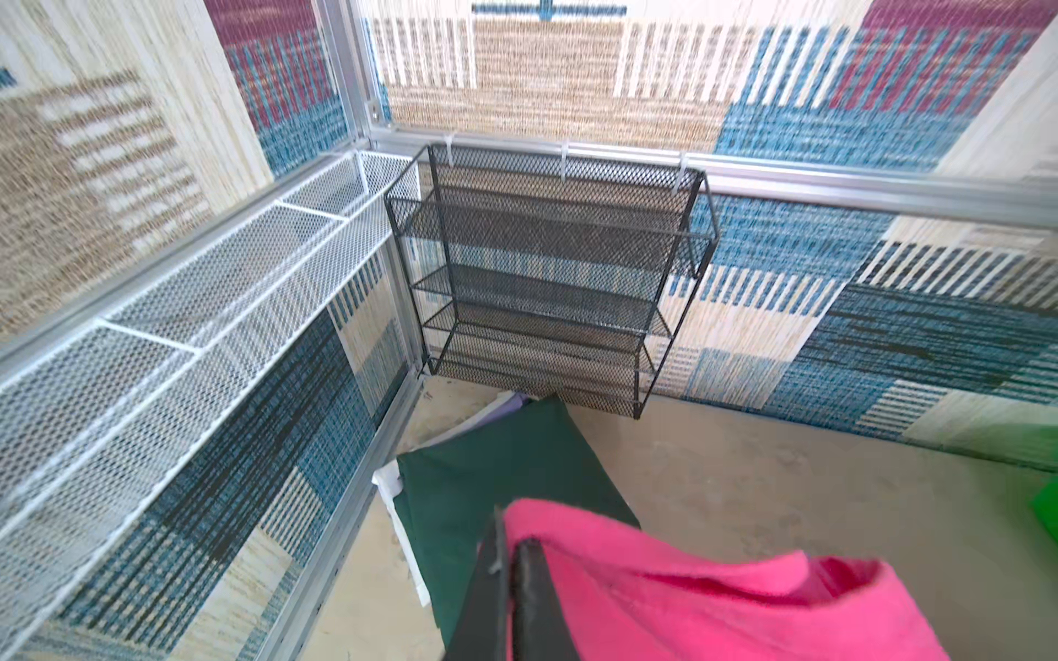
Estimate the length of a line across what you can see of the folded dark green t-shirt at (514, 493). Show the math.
True size ≈ 25.5 cm
Edge pixels: (415, 555), (590, 446)
Apparent size = √((590 − 415)² + (555 − 446)²) = 206 px
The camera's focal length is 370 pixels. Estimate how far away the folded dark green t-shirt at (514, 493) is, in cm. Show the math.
Depth = focal length × true size / apparent size = 370 × 25.5 / 206 = 45.8 cm
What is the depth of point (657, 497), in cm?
53.6
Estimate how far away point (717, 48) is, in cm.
36.0
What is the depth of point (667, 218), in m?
0.443
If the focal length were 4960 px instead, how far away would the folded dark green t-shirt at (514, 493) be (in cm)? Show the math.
Depth = focal length × true size / apparent size = 4960 × 25.5 / 206 = 614.0 cm
